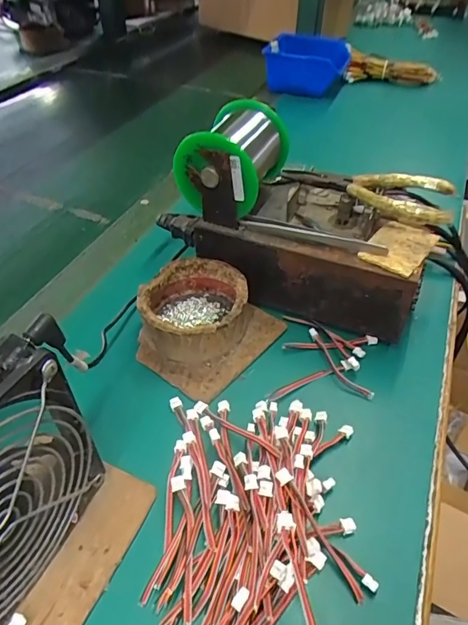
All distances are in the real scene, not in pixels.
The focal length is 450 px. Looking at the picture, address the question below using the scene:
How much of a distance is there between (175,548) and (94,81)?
3.068ft

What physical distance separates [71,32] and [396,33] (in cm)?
86.5

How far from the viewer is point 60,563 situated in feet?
0.81

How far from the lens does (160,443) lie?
322mm

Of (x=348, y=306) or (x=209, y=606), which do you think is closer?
(x=209, y=606)

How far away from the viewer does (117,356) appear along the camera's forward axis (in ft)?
1.16

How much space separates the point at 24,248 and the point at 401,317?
1.208 feet

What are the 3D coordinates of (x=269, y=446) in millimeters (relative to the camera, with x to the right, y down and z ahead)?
(22, 83, 281)

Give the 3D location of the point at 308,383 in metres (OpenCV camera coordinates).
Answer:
(0.055, 0.052, 0.332)

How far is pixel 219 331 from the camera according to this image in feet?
1.08

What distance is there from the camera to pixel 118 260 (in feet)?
1.45

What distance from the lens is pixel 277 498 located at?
0.833 ft

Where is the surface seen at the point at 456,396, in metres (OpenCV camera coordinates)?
(0.501, 0.189, 1.017)

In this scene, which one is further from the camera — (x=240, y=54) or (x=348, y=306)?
(x=240, y=54)

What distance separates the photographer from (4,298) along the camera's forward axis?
1.356 ft

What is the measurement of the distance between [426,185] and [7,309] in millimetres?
372

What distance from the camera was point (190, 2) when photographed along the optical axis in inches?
44.67

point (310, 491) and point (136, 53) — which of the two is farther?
point (136, 53)

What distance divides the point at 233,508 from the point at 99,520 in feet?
0.26

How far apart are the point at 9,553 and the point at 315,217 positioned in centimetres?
29.9

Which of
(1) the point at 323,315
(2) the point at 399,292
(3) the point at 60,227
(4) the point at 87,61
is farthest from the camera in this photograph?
(4) the point at 87,61

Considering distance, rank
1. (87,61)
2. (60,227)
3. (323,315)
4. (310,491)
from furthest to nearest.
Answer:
(87,61) > (60,227) > (323,315) > (310,491)

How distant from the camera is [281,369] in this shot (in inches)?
13.65
